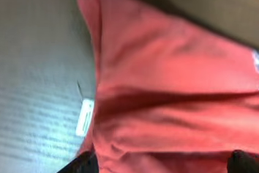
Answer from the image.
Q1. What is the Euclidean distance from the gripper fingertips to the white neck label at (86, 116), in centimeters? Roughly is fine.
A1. Approx. 13 centimetres.

